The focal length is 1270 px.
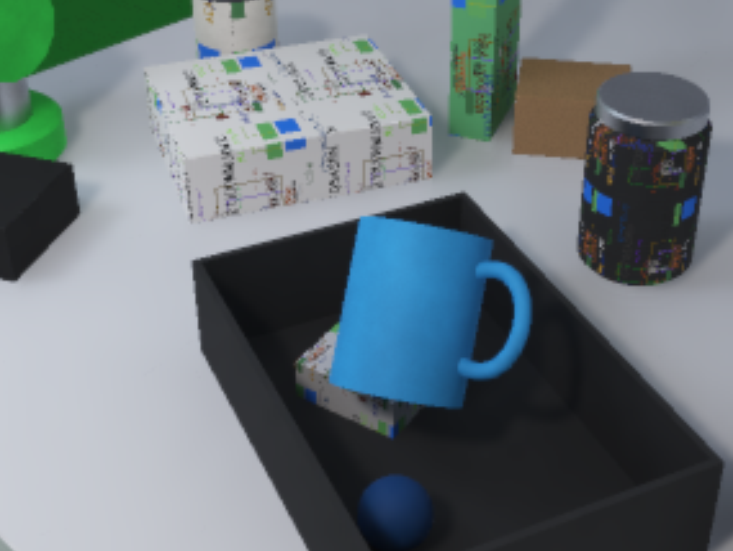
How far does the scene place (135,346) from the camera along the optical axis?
34.80 inches

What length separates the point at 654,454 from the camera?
73.3cm

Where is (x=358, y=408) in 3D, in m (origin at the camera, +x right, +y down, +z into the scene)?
(-0.004, 0.083, 0.803)

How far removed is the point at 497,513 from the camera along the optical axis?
0.75 meters

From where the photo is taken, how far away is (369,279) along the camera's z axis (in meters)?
0.72

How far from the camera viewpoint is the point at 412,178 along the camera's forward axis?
1050 mm

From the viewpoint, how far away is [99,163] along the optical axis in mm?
1084

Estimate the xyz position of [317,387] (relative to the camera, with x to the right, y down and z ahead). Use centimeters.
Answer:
(-3.0, 7.1, 81.7)

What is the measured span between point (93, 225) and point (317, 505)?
40.5 cm

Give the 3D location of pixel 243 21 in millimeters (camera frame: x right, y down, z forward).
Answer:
(-107, -221, 1108)

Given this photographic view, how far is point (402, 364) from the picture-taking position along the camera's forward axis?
0.71m

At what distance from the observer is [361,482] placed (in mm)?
770

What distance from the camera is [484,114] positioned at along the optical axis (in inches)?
42.93
